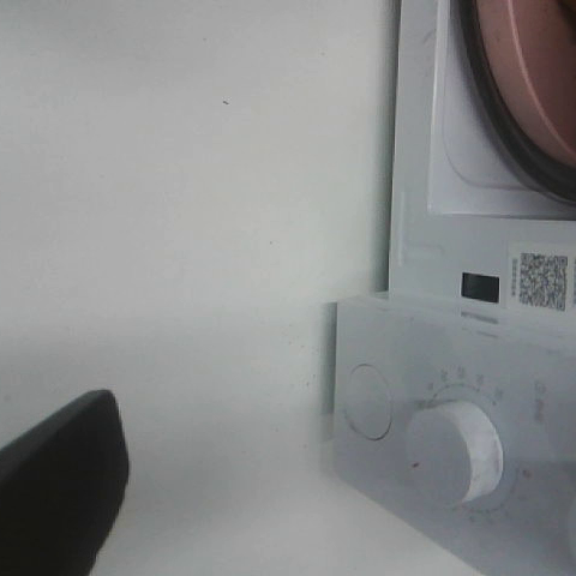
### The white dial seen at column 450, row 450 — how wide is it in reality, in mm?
38 millimetres.

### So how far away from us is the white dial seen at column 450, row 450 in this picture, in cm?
22.3 centimetres.

